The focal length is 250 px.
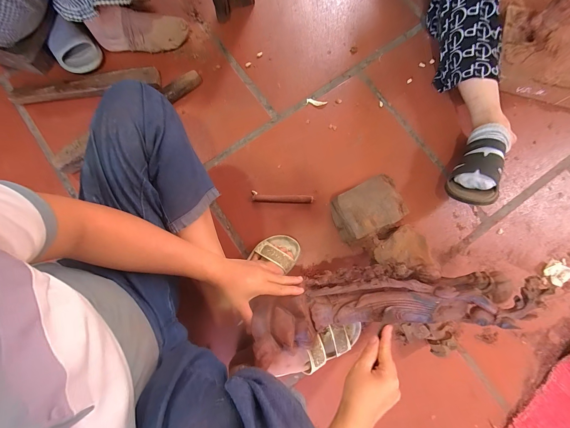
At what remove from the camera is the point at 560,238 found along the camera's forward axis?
59.2 cm

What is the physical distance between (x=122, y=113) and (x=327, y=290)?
427 millimetres

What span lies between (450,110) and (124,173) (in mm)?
751

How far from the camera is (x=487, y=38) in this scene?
55.9cm

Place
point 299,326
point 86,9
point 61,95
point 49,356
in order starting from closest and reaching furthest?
1. point 49,356
2. point 299,326
3. point 86,9
4. point 61,95

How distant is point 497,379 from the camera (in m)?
0.54

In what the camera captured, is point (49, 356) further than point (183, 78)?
No

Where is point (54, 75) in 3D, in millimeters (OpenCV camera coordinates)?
(-588, -354, 642)

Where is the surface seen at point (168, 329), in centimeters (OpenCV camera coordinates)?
(-17.9, 17.8, 38.6)

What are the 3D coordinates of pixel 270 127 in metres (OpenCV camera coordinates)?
(-0.037, -0.221, 0.643)

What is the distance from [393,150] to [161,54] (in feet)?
2.14

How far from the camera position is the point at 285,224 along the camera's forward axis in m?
0.60

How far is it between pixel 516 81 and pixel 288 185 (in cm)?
62.9

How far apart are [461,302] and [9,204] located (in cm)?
57.8

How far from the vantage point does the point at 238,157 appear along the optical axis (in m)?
0.62

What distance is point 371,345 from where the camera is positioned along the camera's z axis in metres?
0.39

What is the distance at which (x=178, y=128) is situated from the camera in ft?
1.34

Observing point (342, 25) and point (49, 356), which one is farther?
point (342, 25)

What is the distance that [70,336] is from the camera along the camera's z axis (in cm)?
20.8

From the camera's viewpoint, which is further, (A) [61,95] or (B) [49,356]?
(A) [61,95]

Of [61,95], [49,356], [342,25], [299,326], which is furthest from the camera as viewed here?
[342,25]

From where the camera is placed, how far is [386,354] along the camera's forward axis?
14.78 inches

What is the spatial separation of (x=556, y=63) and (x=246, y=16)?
771mm
